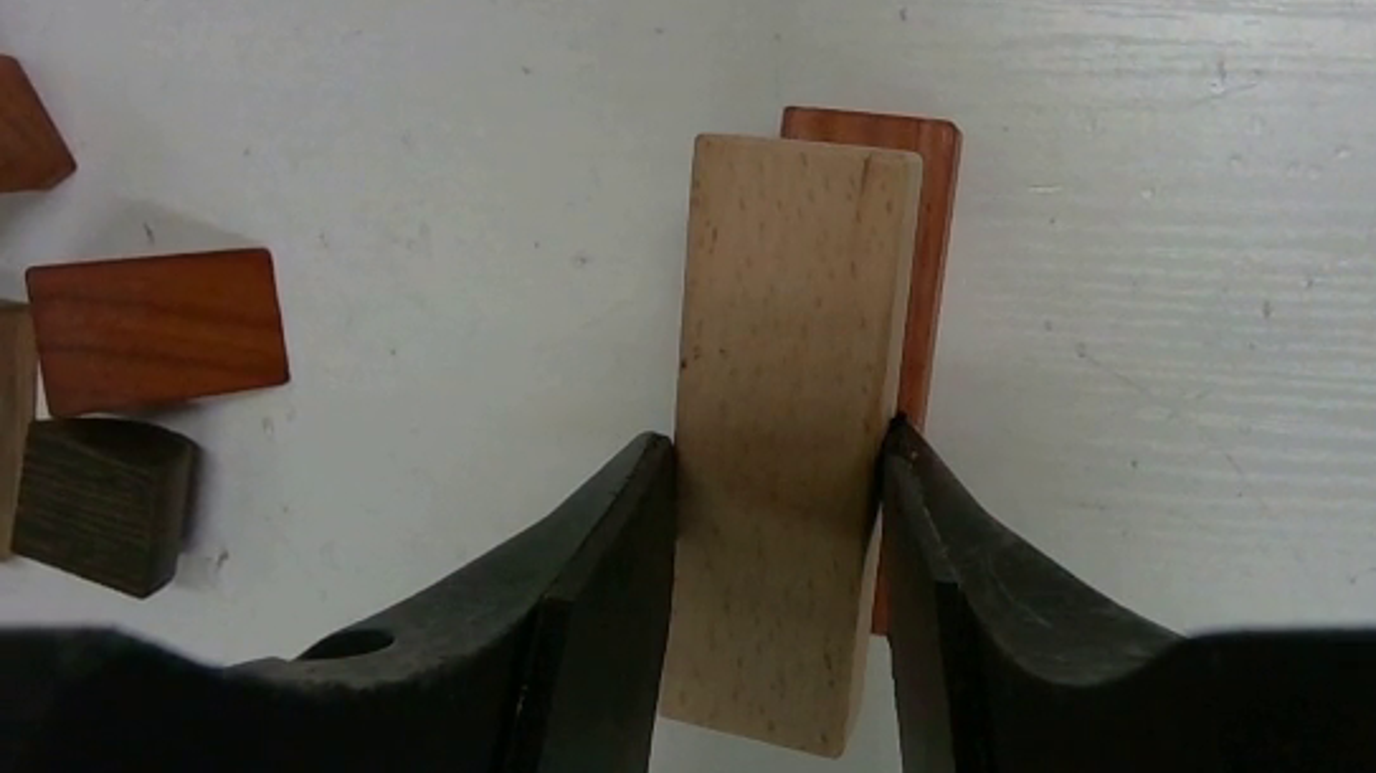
(1) If the robot visits the orange-brown block at pixel (943,148) first and then the near-black brown block at pixel (105,503), which way does it travel between them, right or left?
Solution: Left
(2) If the orange-brown block at pixel (943,148) were nudged slightly to the left in the image, would the gap between it and the reddish-brown block at pixel (165,328) in the photo shrink?
Solution: Yes
(3) If someone viewed this photo upside down, would the near-black brown block at pixel (105,503) look higher than the reddish-brown block at pixel (165,328) to them?
Solution: Yes
